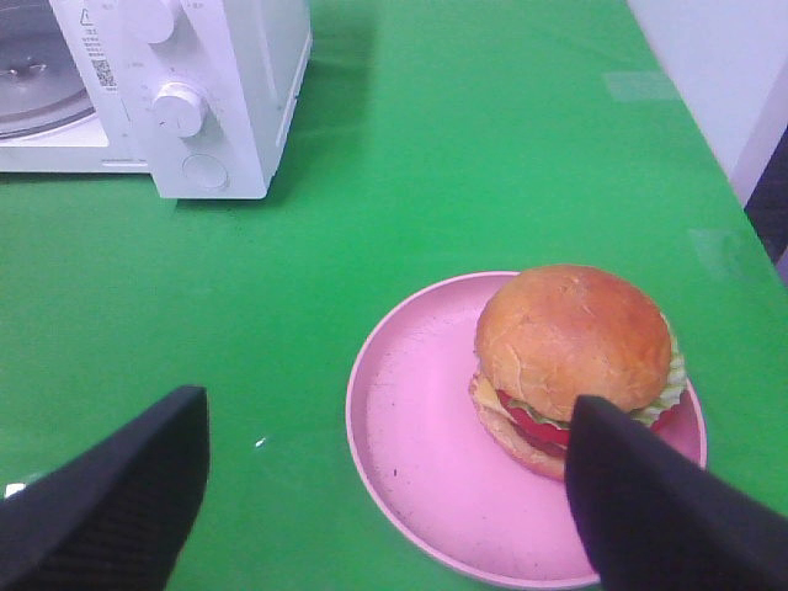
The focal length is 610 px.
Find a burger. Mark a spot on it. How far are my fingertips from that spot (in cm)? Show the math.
Where the fingertips would meet: at (420, 481), depth ≈ 11.6 cm
Burger: at (573, 363), depth ≈ 31.1 cm
Ahead = object depth - fingertip depth = 31.1 - 11.6 = 19.5 cm
Right of the fingertips ≈ 8.5 cm
Down from the fingertips ≈ 0.7 cm
Total distance = sqrt(ahead^2 + right^2 + down^2) = sqrt(19.5^2 + 8.5^2 + 0.7^2) = 21.3 cm
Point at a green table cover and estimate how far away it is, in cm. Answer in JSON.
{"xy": [369, 185], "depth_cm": 54.7}
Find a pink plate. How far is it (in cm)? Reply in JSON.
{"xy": [413, 450], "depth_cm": 37.2}
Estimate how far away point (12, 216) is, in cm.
54.5
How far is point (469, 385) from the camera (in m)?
0.38
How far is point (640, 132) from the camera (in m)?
0.58
